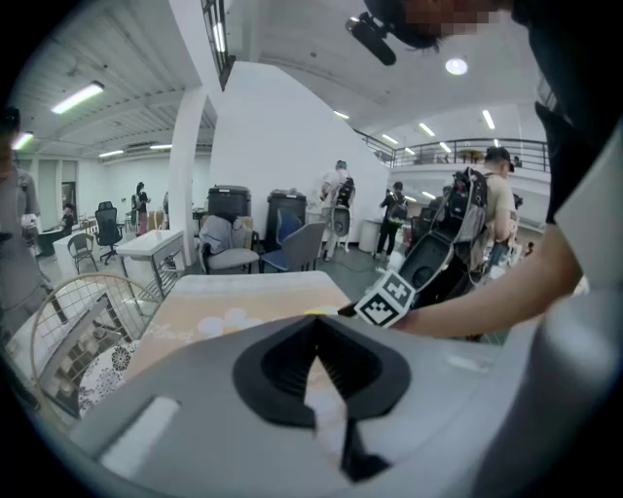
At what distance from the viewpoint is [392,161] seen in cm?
483.7

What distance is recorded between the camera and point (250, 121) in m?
1.943

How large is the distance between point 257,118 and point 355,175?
2.280m

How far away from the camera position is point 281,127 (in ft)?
7.105

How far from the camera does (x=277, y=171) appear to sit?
95.10 inches

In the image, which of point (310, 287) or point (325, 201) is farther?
point (325, 201)

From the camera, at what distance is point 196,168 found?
11.269ft

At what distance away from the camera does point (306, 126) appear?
2307 millimetres

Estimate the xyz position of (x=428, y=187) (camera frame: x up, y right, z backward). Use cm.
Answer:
(198.9, 410.5, -415.7)

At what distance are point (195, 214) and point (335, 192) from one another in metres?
2.624

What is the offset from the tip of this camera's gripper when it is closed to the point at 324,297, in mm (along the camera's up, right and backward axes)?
(-140, 38, -401)

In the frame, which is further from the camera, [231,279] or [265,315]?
[231,279]

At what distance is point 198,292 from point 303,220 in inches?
72.24

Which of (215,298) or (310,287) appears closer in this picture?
(215,298)

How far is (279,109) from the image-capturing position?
2.027m

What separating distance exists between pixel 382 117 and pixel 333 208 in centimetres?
591.4

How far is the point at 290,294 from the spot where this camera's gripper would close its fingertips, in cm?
42.1

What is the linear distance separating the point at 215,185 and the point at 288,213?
109.9cm

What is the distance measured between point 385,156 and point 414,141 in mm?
1498

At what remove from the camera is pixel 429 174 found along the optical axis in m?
3.513

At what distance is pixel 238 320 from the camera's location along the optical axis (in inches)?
13.81

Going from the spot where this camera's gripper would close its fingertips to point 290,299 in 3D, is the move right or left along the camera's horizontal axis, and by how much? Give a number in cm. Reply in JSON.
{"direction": "left", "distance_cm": 8.0}

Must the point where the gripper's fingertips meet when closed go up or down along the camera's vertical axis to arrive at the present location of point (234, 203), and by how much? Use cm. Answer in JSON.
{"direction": "up", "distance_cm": 56.6}

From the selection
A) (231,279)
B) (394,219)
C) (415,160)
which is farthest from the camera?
(415,160)

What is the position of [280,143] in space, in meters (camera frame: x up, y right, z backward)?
(1.772, -0.545, -2.264)

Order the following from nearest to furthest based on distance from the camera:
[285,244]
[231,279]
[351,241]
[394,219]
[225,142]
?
1. [231,279]
2. [285,244]
3. [225,142]
4. [394,219]
5. [351,241]

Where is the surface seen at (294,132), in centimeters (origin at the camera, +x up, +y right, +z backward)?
(201.3, -31.3, -227.3)
